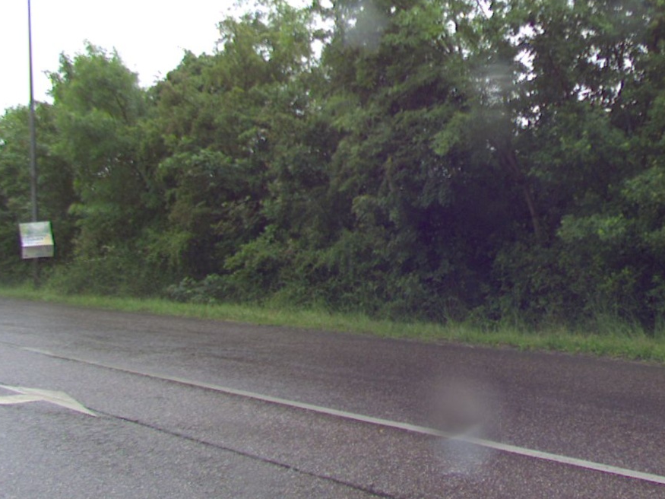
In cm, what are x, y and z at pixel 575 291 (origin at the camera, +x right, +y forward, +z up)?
(365, 1102, -61)

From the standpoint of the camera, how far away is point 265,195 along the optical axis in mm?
19978

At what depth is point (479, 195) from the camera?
13.2m

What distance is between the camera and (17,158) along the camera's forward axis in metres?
28.7

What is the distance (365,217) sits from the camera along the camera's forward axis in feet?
48.7

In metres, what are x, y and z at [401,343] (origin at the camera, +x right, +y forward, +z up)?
(1.07, 11.51, -1.39)

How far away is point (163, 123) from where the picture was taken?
2021 centimetres

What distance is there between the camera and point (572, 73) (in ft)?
34.4

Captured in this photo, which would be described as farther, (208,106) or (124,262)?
(124,262)

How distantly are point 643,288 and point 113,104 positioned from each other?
56.8ft

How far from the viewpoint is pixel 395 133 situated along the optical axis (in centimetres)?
1428

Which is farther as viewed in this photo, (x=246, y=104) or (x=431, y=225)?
(x=246, y=104)

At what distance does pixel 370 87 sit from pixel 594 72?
3.97 m

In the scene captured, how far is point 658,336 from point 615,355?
162 cm

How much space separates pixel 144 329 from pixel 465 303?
5988mm

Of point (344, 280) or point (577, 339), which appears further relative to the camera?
point (344, 280)

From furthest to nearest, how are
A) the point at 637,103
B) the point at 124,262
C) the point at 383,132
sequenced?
the point at 124,262 → the point at 383,132 → the point at 637,103

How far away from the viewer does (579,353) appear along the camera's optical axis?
31.5 feet

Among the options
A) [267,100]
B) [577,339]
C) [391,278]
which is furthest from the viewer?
[267,100]

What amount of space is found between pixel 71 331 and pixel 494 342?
802 centimetres

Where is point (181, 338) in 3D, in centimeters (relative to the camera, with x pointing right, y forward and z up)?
(-243, 1286, -141)

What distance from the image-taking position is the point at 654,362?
8786 mm

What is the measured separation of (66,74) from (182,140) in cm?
843
